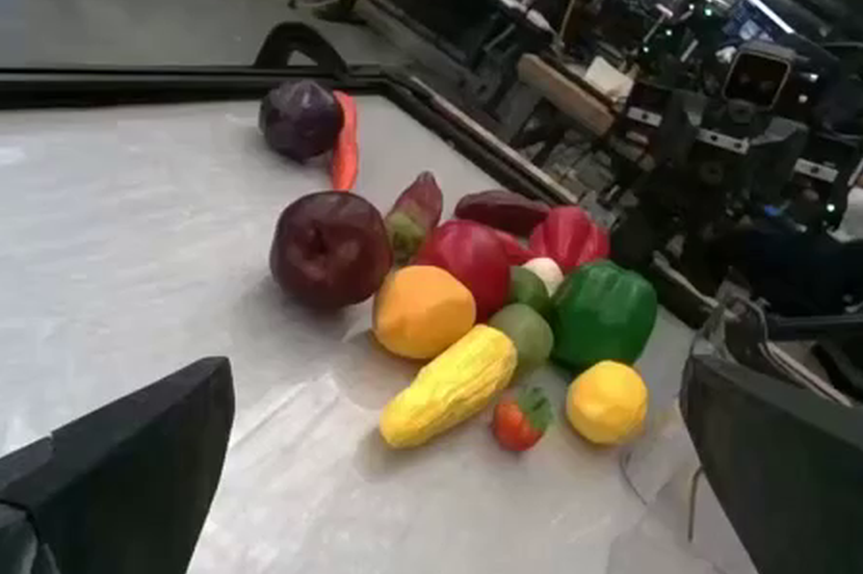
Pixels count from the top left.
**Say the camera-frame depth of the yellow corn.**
329 millimeters

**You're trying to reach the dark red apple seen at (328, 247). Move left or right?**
left

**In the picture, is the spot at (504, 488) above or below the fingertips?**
below

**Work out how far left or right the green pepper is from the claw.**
right: 133 millimeters

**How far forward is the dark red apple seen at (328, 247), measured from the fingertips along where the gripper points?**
225 millimeters

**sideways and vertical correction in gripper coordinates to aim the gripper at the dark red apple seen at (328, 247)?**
left: 50 millimeters, then down: 43 millimeters

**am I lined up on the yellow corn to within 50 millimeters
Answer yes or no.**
no

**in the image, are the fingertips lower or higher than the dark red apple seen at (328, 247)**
lower

